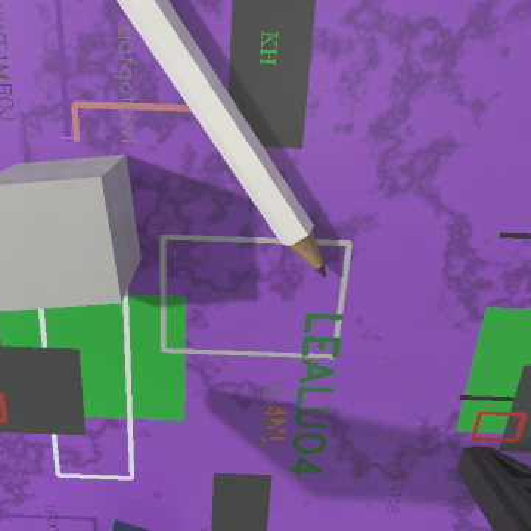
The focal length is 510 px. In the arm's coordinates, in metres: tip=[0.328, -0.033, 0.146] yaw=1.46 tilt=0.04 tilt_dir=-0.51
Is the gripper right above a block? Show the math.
Block: at (58, 232)
Going straight down, the gripper lands at: (212, 337)
Gap right in the picture ≈ -0.035 m
Gap up in the picture ≈ 0.042 m
Picture right, in the arm's axes = (cos(yaw), sin(yaw)) = (cos(1.46), sin(1.46)) = (0.111, 0.994)
Picture up, in the arm's axes = (-sin(yaw), cos(yaw)) = (-0.994, 0.111)
Move = gap right · picture right + gap up · picture up = -0.035 · (0.111, 0.994) + 0.042 · (-0.994, 0.111) = (-0.046, -0.030) m
Goal = tip + move = (0.328, -0.033) + (-0.046, -0.030) = (0.282, -0.063) m
Distance to move = √((-0.046)² + (-0.030)²) = 0.055 m
Lined up (within 0.02 m)? 0.055 ≥ 0.02, so no
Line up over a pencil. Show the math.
Pencil: at (224, 124)
Going straight down, the gripper lands at: (212, 337)
Gap right in the picture ≈ 0.002 m
Gap up in the picture ≈ 0.065 m
Picture right, in the arm's axes = (cos(yaw), sin(yaw)) = (cos(1.46), sin(1.46)) = (0.111, 0.994)
Picture up, in the arm's axes = (-sin(yaw), cos(yaw)) = (-0.994, 0.111)
Move = gap right · picture right + gap up · picture up = 0.002 · (0.111, 0.994) + 0.065 · (-0.994, 0.111) = (-0.064, 0.009) m
Goal = tip + move = (0.328, -0.033) + (-0.064, 0.009) = (0.264, -0.024) m
Distance to move = √((-0.064)² + 0.009²) = 0.065 m
Lined up before moving (within 0.02 m)? 0.065 ≥ 0.02, so no
